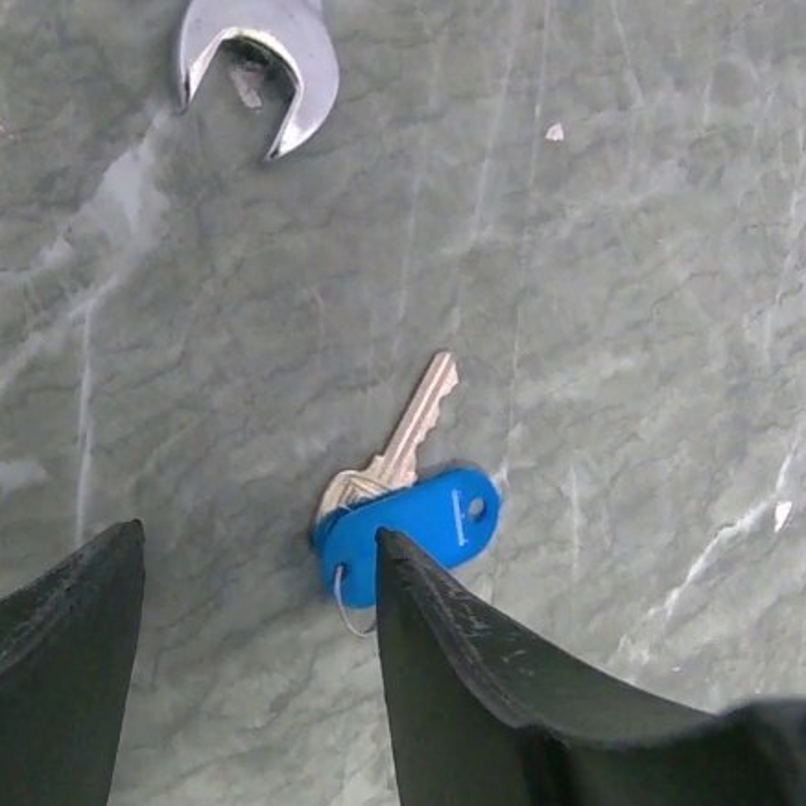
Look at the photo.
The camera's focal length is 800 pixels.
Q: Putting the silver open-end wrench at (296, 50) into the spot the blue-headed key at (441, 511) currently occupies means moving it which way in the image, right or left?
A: right
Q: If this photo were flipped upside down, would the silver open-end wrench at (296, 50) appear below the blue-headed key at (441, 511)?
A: yes
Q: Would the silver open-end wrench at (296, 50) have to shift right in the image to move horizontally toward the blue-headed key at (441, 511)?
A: yes
